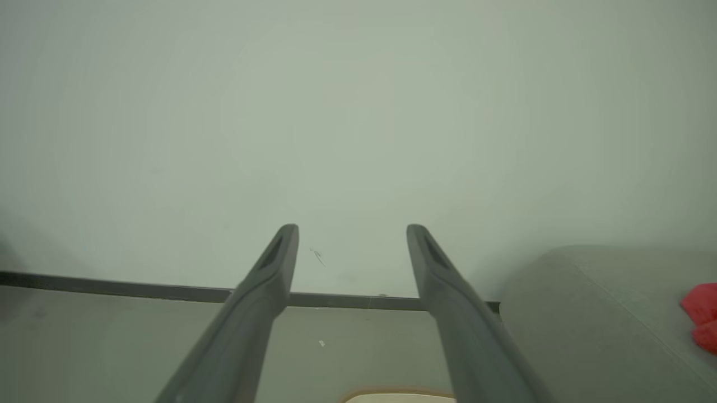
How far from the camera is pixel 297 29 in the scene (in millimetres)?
445

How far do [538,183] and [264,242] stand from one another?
0.655m

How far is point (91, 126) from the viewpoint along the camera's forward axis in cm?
49.6

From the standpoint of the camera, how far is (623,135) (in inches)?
22.38

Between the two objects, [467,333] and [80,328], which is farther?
[80,328]

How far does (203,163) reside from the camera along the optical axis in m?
0.551

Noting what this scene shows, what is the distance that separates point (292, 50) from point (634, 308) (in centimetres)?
71.4

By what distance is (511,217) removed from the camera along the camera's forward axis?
2.189 feet

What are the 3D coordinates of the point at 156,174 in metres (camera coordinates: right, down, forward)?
(-0.417, -0.038, 0.556)

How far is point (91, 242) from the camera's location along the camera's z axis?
2.081 feet

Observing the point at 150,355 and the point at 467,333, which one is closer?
the point at 467,333

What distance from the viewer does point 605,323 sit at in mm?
446

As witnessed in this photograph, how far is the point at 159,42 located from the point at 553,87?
27.85 inches

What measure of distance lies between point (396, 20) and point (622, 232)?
2.638 feet

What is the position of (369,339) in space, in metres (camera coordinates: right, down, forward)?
(0.028, 0.351, 0.654)

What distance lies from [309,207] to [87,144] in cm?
45.3

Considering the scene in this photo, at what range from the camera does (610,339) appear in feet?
1.409

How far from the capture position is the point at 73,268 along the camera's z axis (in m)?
0.666

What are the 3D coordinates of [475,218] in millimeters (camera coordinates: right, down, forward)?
(284, 60, 663)

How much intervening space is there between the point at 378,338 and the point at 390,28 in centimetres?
66.1

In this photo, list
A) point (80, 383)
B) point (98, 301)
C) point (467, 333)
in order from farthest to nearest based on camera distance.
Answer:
point (98, 301) > point (80, 383) > point (467, 333)

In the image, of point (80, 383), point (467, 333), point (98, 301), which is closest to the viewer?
point (467, 333)

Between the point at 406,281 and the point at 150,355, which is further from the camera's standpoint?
the point at 406,281
